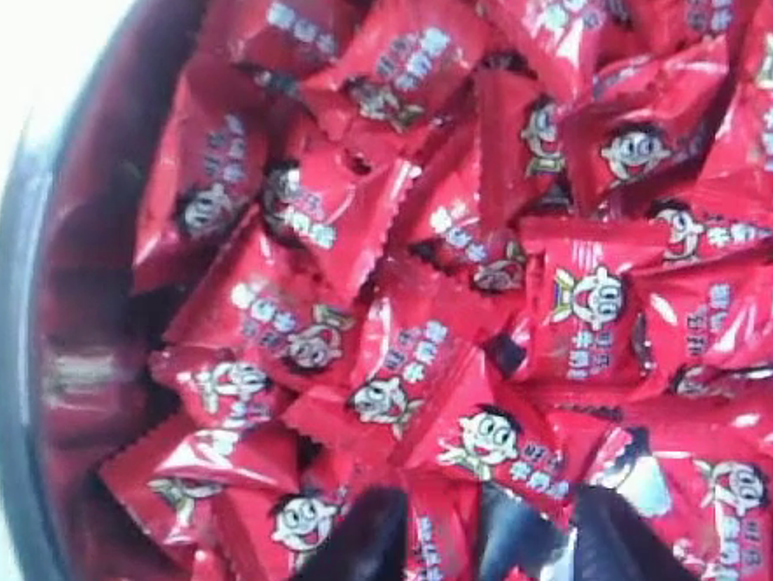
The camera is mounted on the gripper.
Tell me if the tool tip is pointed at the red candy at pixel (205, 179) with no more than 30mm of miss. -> no
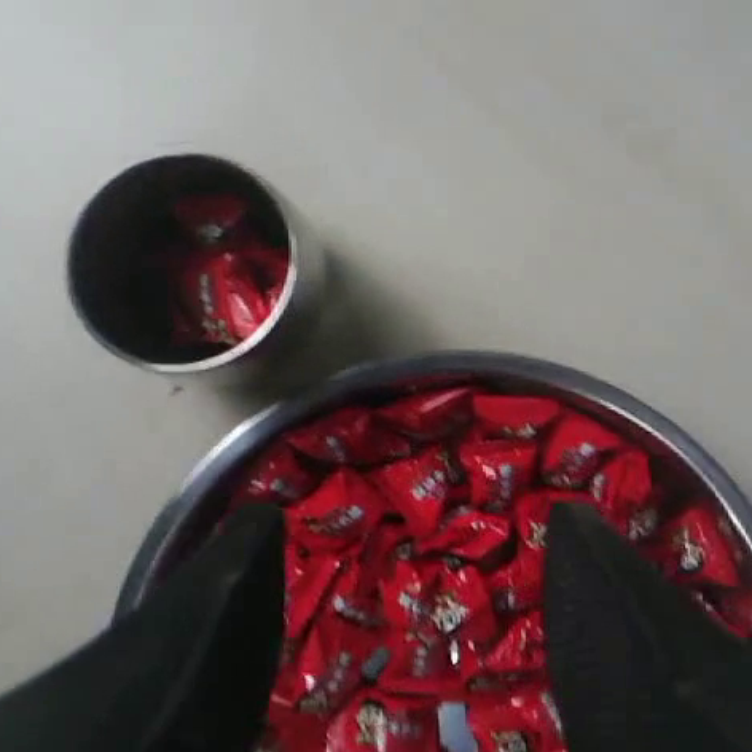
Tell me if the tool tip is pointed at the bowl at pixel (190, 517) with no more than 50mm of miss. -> no
